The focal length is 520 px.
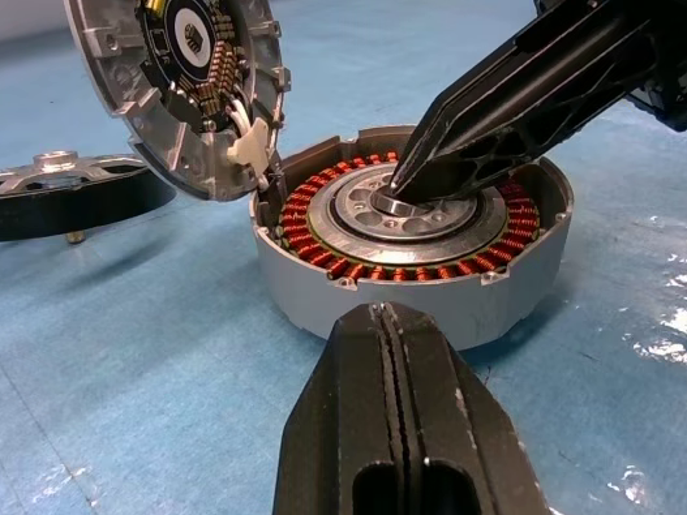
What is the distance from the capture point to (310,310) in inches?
5.35

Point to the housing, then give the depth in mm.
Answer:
(416,240), 139 mm

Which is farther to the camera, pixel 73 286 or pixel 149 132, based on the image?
pixel 73 286

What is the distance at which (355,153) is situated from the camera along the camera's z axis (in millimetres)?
193

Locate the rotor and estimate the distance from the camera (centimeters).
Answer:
[51,193], 16.0 centimeters

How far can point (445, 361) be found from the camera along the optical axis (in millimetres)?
75

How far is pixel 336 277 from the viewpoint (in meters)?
0.132

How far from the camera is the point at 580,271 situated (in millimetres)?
172

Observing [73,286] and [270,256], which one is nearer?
[270,256]

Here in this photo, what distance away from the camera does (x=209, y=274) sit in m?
0.183

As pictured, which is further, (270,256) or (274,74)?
(274,74)

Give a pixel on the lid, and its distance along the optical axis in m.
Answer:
(181, 52), 0.136 m

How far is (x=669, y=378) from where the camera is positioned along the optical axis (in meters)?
0.137

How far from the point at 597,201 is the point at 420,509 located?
7.04 inches

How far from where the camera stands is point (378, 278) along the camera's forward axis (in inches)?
4.99

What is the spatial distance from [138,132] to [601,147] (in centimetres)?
21.2

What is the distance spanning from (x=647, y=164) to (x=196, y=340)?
0.207 m

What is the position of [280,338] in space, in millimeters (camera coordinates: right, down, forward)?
(-19, 25, 156)

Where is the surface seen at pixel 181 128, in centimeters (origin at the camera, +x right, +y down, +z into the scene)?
(-4.1, -3.3, 12.9)

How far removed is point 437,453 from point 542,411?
0.079 meters
